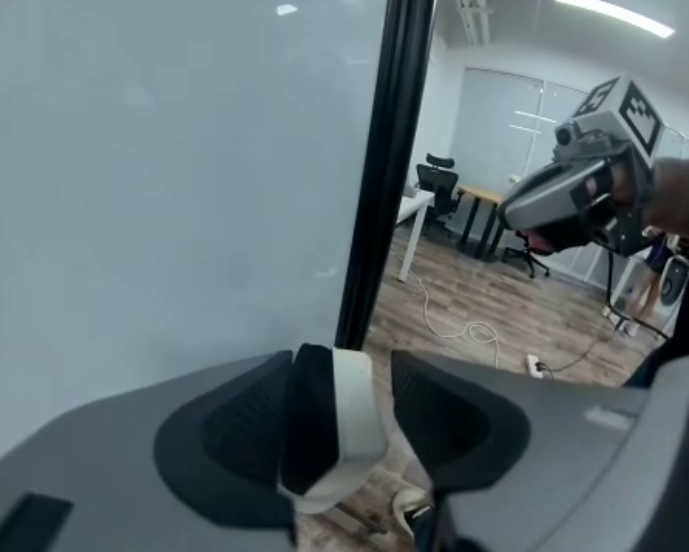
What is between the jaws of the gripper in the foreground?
A black and white eraser-like block
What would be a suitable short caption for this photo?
Gripper beside a whiteboard in an office
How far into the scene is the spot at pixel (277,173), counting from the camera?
I'd say 7.4 cm.
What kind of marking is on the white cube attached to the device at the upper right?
It has black-and-white square marker patterns on its faces.
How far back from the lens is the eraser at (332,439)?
It's about 8.8 cm away.
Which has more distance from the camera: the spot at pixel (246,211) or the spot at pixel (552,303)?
The spot at pixel (552,303) is the more distant one.
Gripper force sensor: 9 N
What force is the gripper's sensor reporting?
9 N
